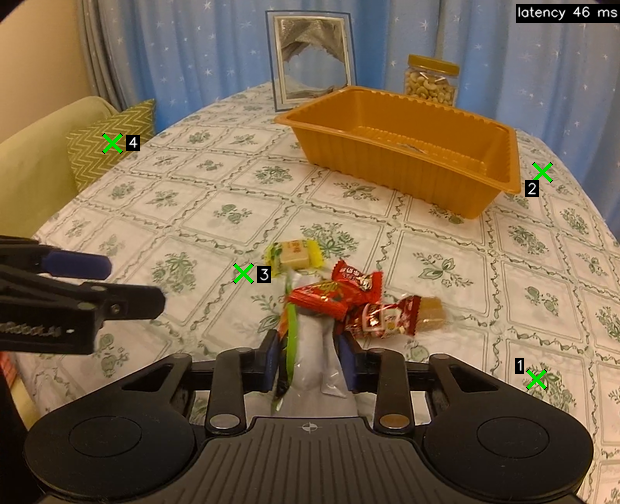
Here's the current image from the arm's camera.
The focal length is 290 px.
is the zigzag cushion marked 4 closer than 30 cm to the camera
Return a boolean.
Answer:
False
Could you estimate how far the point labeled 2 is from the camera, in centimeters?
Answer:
Around 36.1 cm.
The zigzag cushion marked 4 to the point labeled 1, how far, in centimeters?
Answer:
Around 116.3 cm.
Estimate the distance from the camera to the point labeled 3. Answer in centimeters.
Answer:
Around 22.2 cm.
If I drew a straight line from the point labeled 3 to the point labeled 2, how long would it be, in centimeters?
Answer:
Around 50.5 cm.
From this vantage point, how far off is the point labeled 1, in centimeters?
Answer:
Around 14.4 cm.
